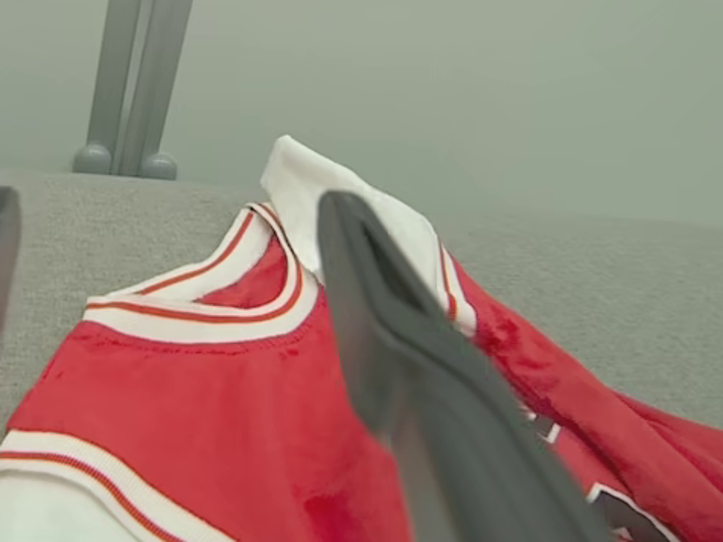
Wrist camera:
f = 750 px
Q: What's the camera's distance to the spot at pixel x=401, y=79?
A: I'd say 0.823 meters.
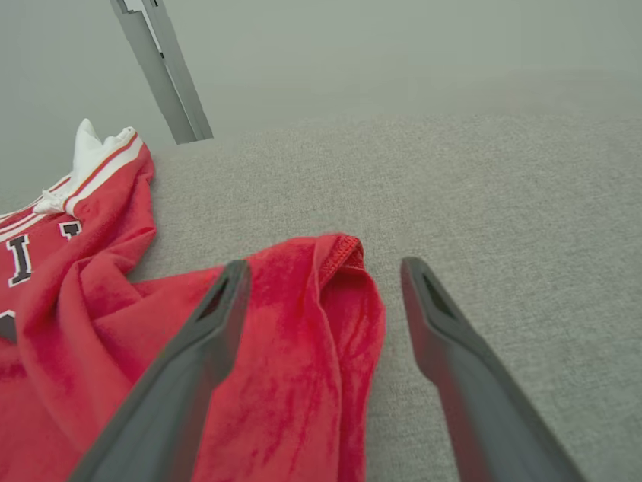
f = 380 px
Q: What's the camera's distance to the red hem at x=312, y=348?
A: I'd say 0.142 meters.
